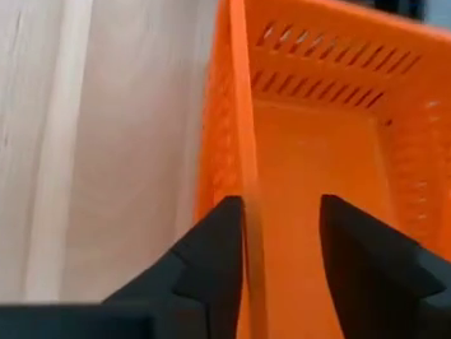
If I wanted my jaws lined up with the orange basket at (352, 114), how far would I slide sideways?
4.6 cm to the right
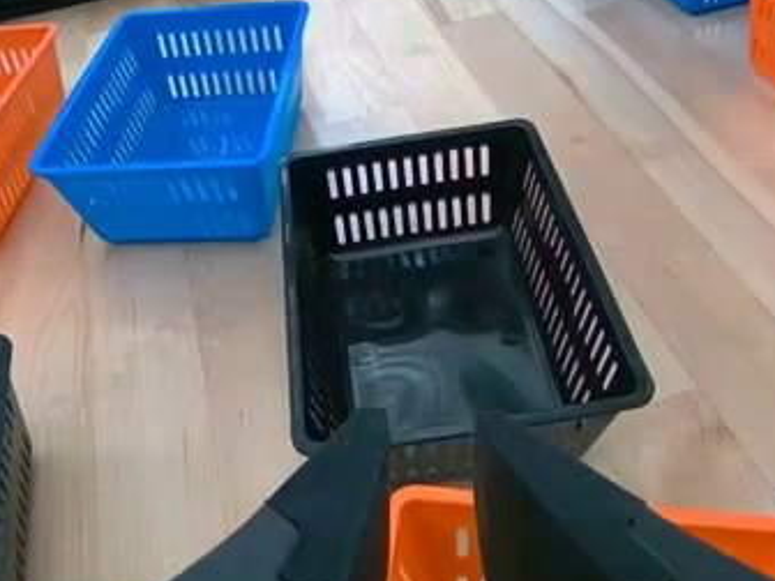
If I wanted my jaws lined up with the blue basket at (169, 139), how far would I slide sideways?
12.9 cm to the left
